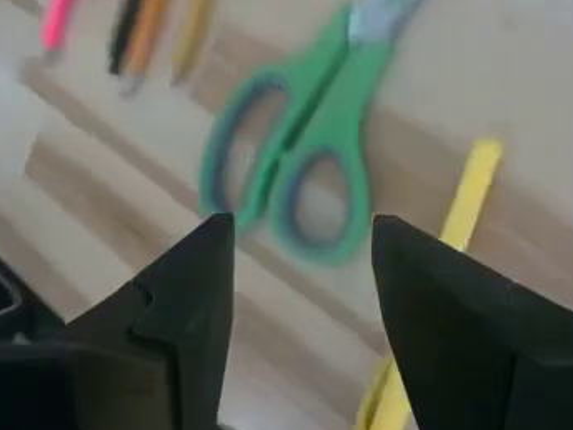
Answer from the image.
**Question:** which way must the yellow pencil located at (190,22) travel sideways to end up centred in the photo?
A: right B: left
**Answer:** A

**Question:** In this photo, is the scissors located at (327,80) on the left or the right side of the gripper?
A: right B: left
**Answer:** A

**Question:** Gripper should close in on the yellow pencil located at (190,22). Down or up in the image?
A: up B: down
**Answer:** A

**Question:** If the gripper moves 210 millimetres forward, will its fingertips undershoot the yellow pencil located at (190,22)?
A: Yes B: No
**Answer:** B

